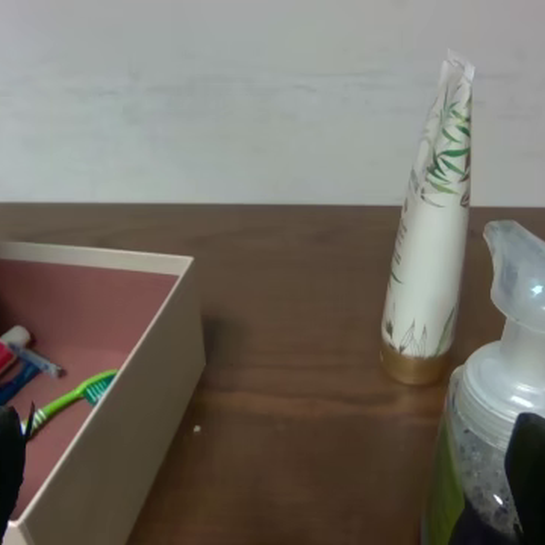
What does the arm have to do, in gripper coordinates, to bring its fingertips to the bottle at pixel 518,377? 8.4 cm to the right, 2.8 cm down, 6.0 cm forward.
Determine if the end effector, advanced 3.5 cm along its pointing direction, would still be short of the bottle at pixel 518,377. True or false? True.
